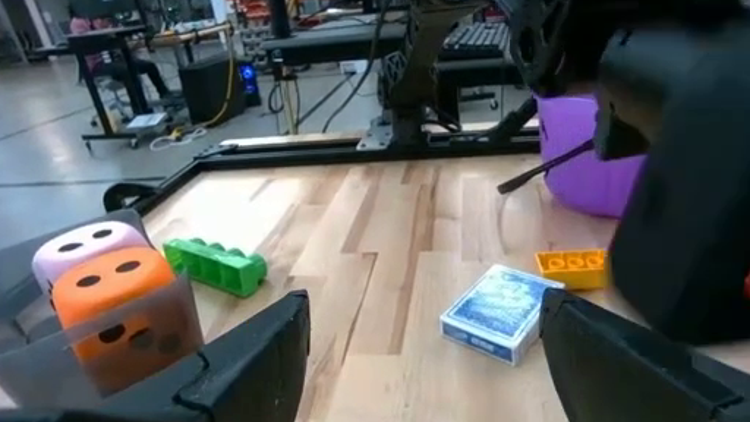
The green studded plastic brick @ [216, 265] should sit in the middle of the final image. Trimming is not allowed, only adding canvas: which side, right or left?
Left

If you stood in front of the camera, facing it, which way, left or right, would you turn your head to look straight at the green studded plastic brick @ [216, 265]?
Right

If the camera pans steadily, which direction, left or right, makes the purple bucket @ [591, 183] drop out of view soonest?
Left

